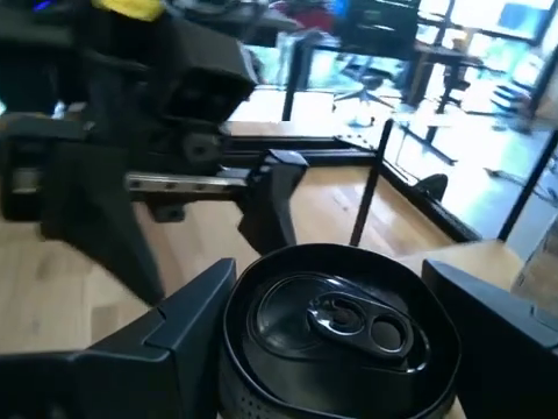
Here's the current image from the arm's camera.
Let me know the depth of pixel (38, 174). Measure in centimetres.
It's roughly 18.5 cm from the lens.
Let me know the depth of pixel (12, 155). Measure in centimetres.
It's roughly 17.7 cm from the lens.
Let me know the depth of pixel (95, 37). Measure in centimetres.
It's roughly 23.7 cm from the lens.
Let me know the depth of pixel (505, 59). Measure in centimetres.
It's roughly 436.1 cm from the lens.
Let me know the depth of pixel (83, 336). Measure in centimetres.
It's roughly 28.8 cm from the lens.
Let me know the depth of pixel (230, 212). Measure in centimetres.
It's roughly 45.4 cm from the lens.
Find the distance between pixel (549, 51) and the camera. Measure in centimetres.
It's roughly 418.9 cm from the lens.
